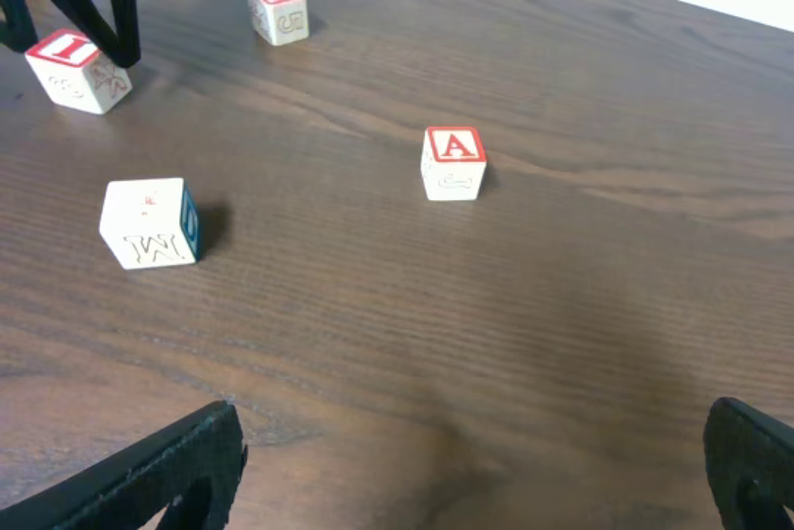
Counting items across the picture from one side, which side, left or right, should you count from for the block located at column 86, row 83 to be counted after the cube located at column 452, row 153?
Right.
Which way would a fan aimed from the block located at column 86, row 83 at the cube located at column 452, row 153 push the air, left or right as seen by the camera?
Right.
